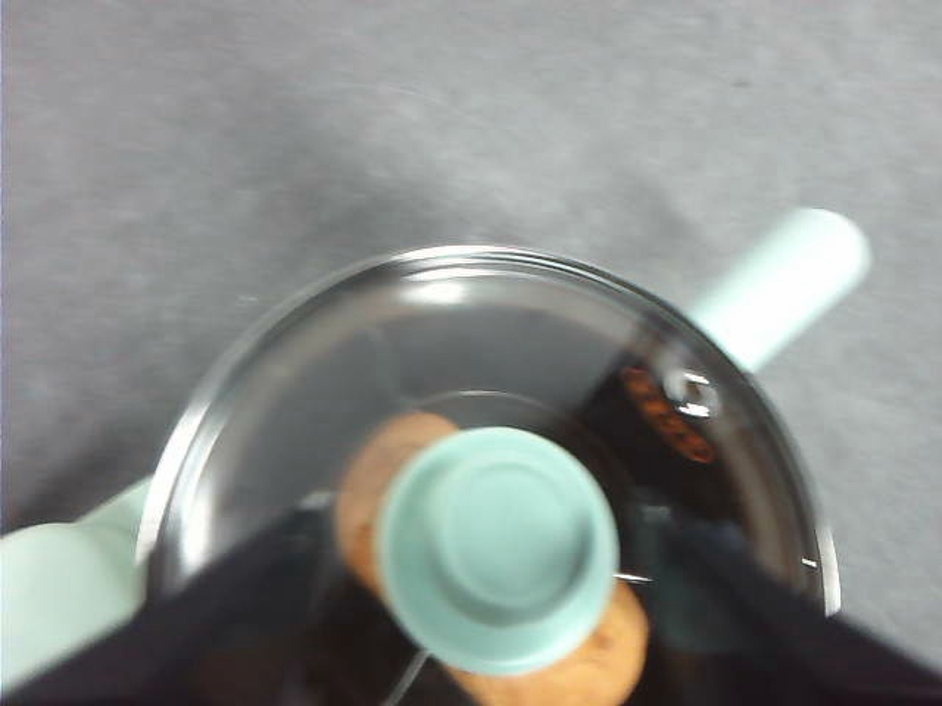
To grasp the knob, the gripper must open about 1.9 in.
